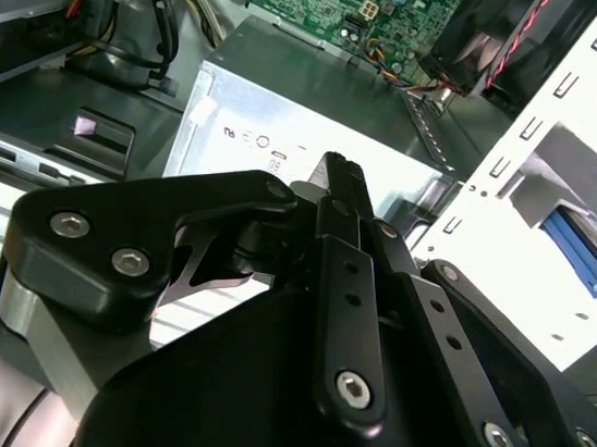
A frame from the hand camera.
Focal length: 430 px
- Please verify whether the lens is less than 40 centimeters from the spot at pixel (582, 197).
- Yes
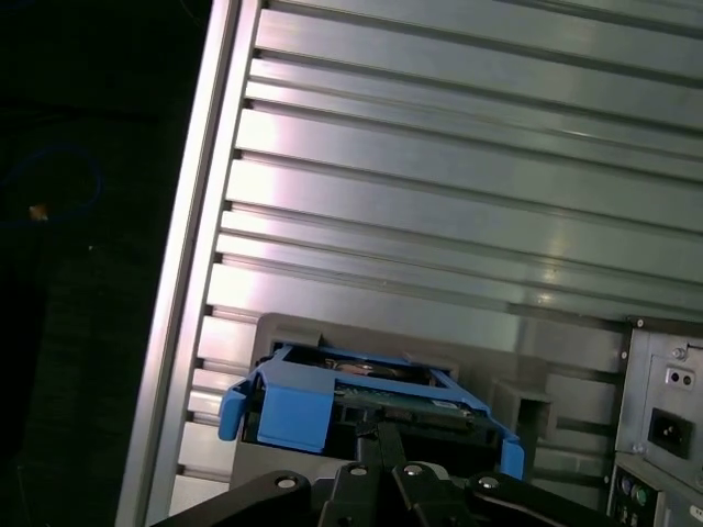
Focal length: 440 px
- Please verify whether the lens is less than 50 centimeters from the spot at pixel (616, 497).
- Yes
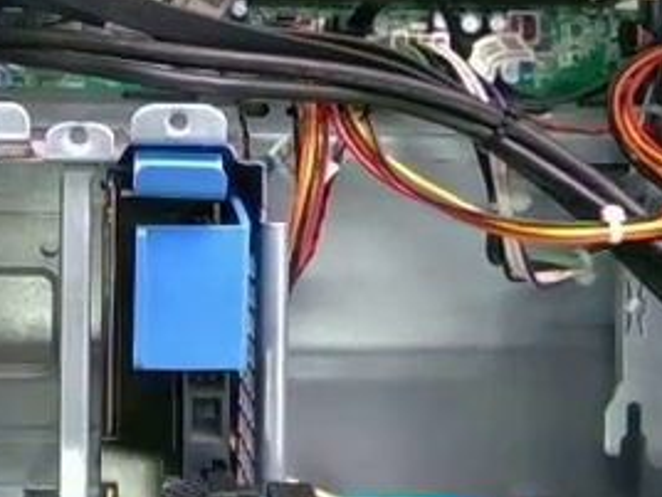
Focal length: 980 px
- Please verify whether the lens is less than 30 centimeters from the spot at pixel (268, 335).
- Yes
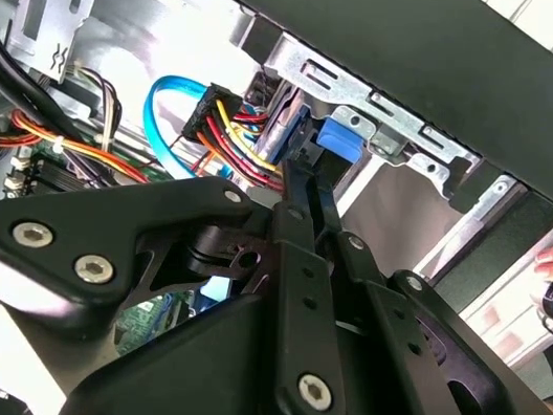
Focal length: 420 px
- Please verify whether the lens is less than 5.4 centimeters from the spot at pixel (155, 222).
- No
